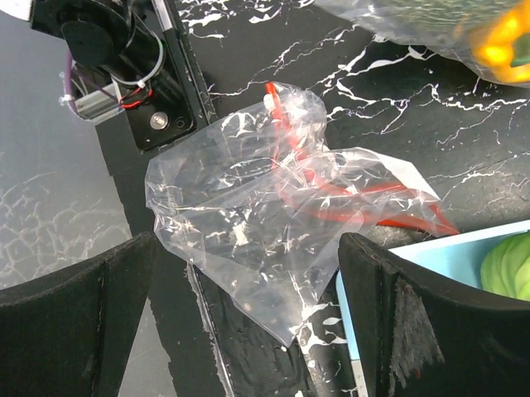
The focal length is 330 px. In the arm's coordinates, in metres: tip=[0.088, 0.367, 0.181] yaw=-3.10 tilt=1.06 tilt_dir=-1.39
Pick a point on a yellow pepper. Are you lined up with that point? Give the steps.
Yellow pepper: at (501, 49)
Where the gripper would land if lowered straight down: (292, 246)
Offset right in the image ≈ 0.165 m
Offset up in the image ≈ 0.143 m
Image right, in the arm's axes = (cos(yaw), sin(yaw)) = (cos(-3.10), sin(-3.10)) = (-0.999, -0.042)
Image up, in the arm's axes = (-sin(yaw), cos(yaw)) = (0.042, -0.999)
Move = offset right × image right + offset up × image up = 0.165 × (-0.999, -0.042) + 0.143 × (0.042, -0.999) = (-0.159, -0.150) m
New position = tip + move = (0.088, 0.367) + (-0.159, -0.150) = (-0.071, 0.217) m
Distance to move = √((-0.159)² + (-0.150)²) = 0.219 m
Lined up (within 0.02 m)? 0.219 ≥ 0.02, so no
